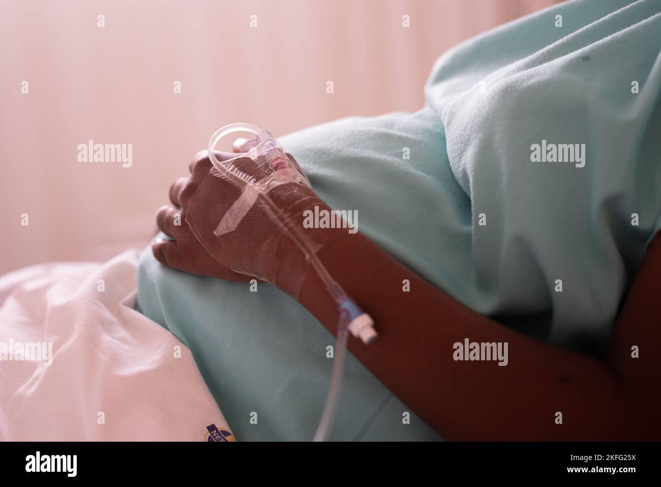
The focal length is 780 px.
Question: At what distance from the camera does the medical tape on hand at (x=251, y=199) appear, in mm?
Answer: About 471 mm from the camera.

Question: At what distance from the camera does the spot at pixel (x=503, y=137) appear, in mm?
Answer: About 451 mm from the camera.

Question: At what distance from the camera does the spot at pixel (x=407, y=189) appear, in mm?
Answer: About 512 mm from the camera.

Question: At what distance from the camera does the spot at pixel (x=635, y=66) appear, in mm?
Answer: About 460 mm from the camera.

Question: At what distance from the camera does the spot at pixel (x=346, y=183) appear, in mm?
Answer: About 517 mm from the camera.

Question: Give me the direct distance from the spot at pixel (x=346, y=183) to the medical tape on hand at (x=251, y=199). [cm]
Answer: My estimate is 7.5 cm.

